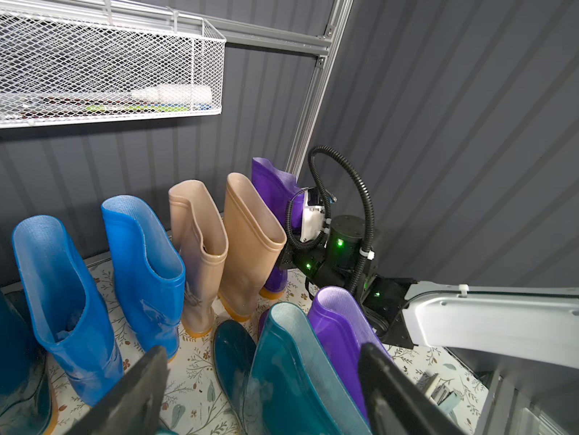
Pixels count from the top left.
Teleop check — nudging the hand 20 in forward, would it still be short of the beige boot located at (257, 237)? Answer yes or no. no
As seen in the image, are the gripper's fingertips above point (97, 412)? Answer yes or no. yes
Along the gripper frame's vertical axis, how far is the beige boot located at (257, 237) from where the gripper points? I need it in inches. 4.1 in down
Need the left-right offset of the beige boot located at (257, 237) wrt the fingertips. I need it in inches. 0.2 in to the left
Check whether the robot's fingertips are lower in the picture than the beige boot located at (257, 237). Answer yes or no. yes
